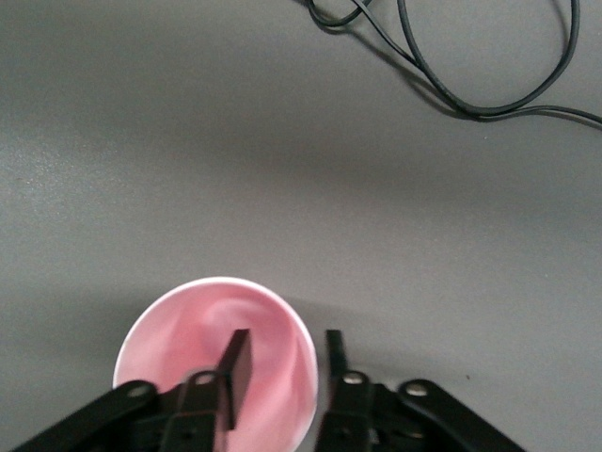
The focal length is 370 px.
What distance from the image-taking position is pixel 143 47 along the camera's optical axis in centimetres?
23.2

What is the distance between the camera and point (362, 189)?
22.9cm

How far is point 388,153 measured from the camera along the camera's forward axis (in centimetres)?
23.3

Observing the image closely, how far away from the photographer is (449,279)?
0.743ft

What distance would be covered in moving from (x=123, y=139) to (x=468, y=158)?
22.0cm

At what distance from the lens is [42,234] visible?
0.713 feet

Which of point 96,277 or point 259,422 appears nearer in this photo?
point 259,422

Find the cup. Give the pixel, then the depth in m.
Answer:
(189, 330), 0.178 m

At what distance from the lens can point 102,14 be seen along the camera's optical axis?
0.233 meters

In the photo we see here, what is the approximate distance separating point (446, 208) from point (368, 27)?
13.0 cm

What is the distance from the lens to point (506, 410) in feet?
0.723

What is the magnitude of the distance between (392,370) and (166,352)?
133mm

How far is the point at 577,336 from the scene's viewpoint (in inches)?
8.93

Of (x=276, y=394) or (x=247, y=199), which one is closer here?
(x=276, y=394)

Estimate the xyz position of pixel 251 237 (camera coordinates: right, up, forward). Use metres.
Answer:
(-0.032, -0.006, 0.223)

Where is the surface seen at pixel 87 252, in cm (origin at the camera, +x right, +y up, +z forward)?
(-13.0, -1.5, 21.8)

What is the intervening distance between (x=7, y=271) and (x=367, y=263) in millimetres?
216
